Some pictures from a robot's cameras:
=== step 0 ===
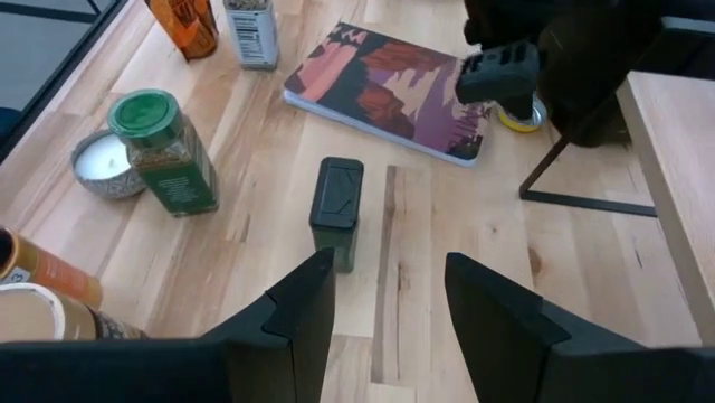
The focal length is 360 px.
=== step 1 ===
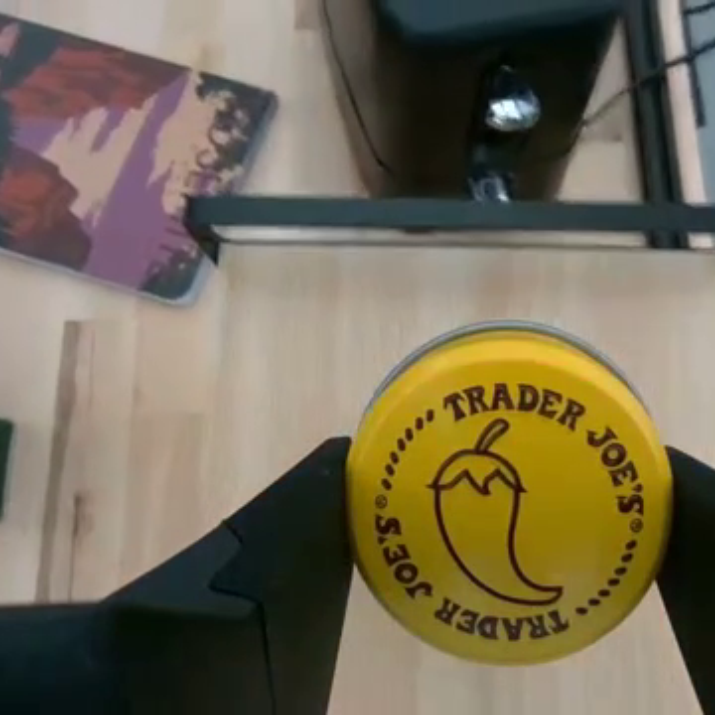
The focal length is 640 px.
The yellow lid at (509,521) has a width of 45 mm.
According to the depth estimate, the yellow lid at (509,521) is 89 mm from the camera.
